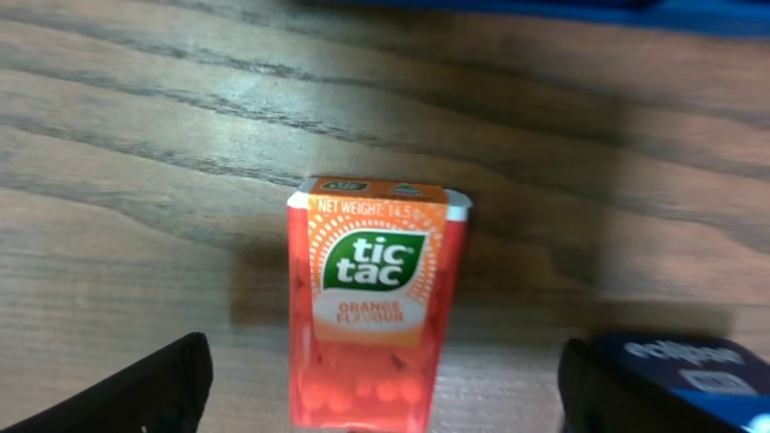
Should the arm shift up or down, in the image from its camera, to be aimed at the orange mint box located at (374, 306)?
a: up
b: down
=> a
